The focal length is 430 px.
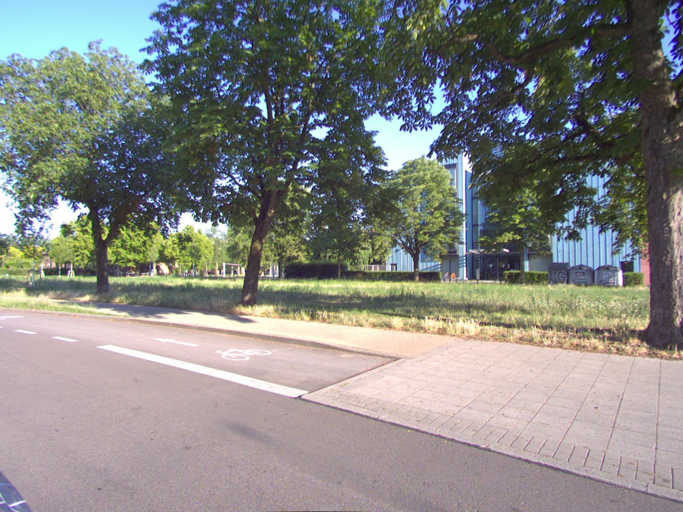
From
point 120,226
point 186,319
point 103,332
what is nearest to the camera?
point 103,332

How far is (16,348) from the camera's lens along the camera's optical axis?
7548mm

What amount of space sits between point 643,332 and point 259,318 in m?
8.05

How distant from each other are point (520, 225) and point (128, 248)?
188ft

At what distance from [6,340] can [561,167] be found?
42.7 feet

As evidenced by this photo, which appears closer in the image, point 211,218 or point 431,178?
point 211,218

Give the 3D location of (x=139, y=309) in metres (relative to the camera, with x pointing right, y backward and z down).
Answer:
(-6.63, -13.69, 1.72)

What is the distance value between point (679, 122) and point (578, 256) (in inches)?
1572

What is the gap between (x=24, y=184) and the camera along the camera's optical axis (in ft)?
53.5

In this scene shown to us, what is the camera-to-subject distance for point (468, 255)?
48506 millimetres

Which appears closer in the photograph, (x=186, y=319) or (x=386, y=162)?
(x=186, y=319)

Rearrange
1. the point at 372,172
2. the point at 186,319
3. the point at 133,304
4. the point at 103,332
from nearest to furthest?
1. the point at 103,332
2. the point at 186,319
3. the point at 372,172
4. the point at 133,304

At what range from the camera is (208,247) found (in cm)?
7755

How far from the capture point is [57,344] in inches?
314

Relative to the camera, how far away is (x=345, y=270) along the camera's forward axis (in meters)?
49.0

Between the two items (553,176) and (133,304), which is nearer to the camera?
(553,176)

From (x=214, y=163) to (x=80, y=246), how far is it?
73.1m

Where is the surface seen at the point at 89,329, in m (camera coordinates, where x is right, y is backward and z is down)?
(-6.13, -10.07, 1.73)

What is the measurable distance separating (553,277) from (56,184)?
30514 mm

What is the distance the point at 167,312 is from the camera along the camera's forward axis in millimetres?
12583

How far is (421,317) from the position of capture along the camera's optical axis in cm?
1034

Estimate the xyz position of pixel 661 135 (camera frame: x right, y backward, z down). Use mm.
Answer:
(4879, -6744, -1782)

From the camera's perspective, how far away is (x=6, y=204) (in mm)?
16086
